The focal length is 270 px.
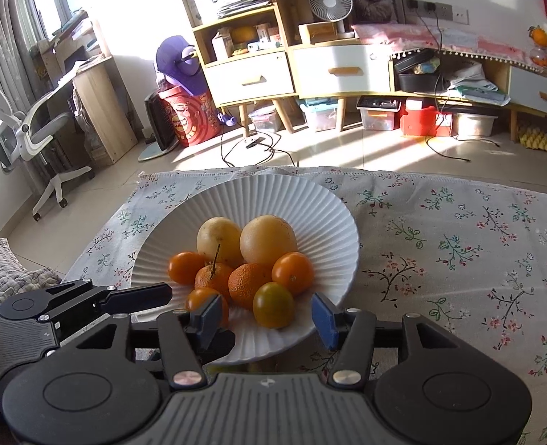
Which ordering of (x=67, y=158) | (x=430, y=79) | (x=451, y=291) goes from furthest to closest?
1. (x=67, y=158)
2. (x=430, y=79)
3. (x=451, y=291)

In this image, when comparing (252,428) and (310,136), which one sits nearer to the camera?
(252,428)

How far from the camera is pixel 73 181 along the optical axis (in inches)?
46.58

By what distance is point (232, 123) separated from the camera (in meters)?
0.928

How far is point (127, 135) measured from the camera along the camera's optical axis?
1.247m

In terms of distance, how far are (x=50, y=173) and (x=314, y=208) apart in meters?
1.519

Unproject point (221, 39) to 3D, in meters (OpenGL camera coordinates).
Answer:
(-0.163, 0.598, -0.719)

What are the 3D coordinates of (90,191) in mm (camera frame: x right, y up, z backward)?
(-850, 157, -1043)

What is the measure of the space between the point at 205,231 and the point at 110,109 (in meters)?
1.362

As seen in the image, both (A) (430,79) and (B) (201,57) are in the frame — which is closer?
(A) (430,79)

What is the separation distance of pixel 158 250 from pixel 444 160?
2.473ft

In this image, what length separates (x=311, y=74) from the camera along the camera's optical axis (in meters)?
0.717

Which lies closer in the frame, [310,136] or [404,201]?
[404,201]

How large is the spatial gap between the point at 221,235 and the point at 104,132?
4.329ft

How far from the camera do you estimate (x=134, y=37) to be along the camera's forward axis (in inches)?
35.80

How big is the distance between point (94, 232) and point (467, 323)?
98.9cm

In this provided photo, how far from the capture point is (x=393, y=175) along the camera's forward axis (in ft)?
0.797

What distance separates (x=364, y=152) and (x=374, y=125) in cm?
14.3

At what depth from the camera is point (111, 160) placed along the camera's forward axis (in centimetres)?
117.4

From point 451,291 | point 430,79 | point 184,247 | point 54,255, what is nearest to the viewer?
point 451,291

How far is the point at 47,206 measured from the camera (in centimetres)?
112.2

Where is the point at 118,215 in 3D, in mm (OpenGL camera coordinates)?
(-192, 11, -296)

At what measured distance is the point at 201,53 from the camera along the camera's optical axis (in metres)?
0.748
